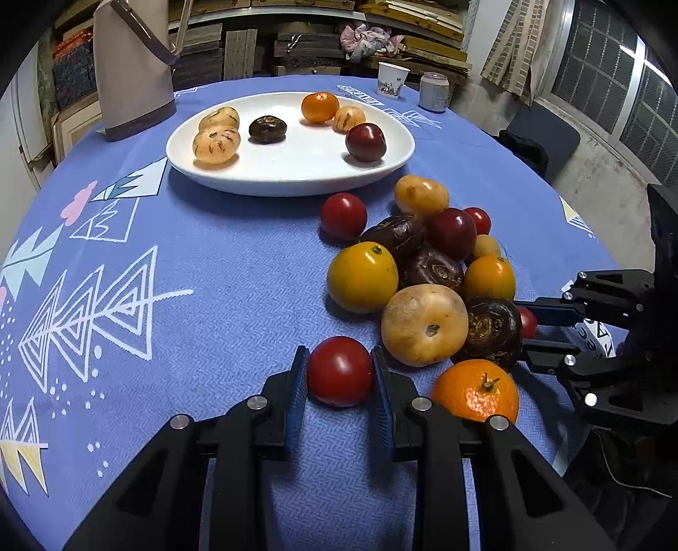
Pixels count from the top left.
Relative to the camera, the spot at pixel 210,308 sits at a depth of 13.6 cm.
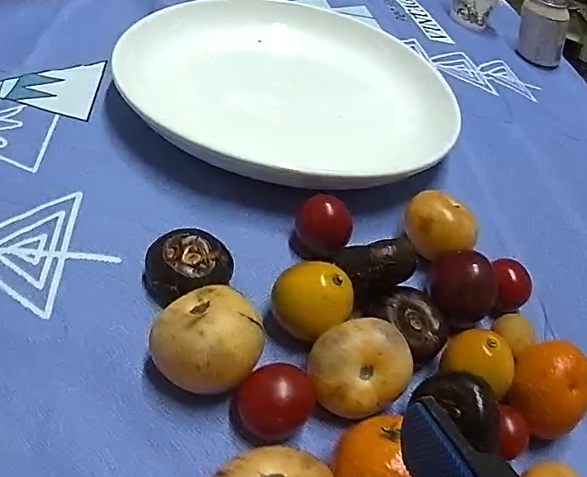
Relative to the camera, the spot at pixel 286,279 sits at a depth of 22.8 cm.
